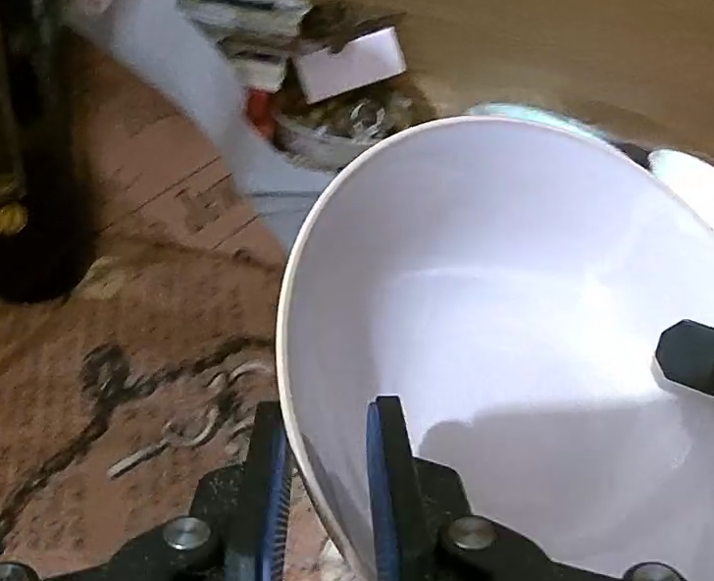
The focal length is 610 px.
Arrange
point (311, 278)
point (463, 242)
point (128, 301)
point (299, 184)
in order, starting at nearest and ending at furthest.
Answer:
point (311, 278) → point (463, 242) → point (128, 301) → point (299, 184)

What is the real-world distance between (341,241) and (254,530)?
8.2 centimetres

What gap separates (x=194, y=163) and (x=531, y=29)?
1.032 feet

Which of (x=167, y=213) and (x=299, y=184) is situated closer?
(x=167, y=213)

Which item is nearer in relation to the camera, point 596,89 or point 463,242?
point 463,242

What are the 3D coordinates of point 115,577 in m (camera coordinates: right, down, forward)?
(-0.031, 0.037, 0.067)

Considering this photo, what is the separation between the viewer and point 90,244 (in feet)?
0.993

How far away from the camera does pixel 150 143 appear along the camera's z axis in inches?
11.79

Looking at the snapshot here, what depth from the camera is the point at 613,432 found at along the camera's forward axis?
0.580 feet

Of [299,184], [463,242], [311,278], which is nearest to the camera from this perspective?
[311,278]

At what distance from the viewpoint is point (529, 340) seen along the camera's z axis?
186mm

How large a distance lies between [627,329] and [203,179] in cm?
22.6

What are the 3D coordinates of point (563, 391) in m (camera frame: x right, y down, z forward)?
(0.065, 0.032, 0.182)

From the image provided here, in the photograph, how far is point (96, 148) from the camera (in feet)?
0.959

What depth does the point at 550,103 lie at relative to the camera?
508 millimetres

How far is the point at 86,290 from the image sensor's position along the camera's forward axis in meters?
0.286

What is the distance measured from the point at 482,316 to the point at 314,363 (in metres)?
0.069

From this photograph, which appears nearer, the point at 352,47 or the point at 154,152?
the point at 154,152

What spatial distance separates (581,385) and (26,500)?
0.203 metres

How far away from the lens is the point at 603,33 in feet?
1.531

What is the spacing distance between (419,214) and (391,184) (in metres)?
0.015

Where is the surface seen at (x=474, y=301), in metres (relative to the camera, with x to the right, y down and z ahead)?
(0.036, 0.004, 0.183)

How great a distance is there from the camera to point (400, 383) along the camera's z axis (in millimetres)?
161
